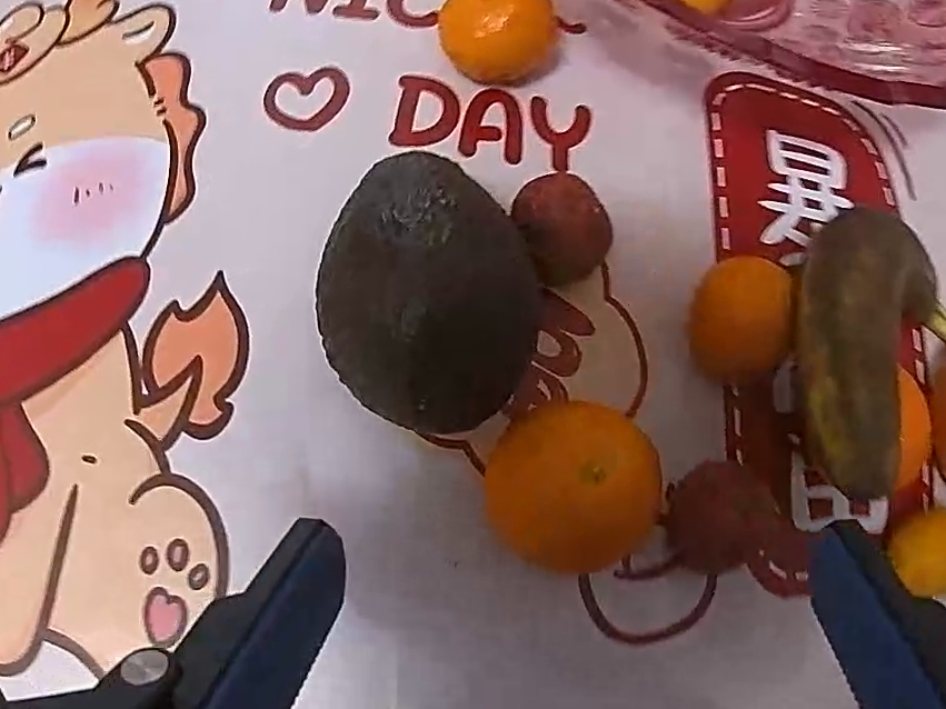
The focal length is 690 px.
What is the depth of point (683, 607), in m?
0.194
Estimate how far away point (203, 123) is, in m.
0.200
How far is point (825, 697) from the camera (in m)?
0.196
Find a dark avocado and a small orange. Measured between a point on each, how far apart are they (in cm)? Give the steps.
Dark avocado: at (429, 299), depth ≈ 15.0 cm
Small orange: at (571, 485), depth ≈ 16.2 cm
Difference in the image plane ≈ 5.4 cm
Depth difference = 16.2 - 15.0 = 1.2 cm
Total distance = sqrt(difference in the image plane^2 + depth difference^2) = sqrt(5.4^2 + 1.2^2) = 5.5 cm
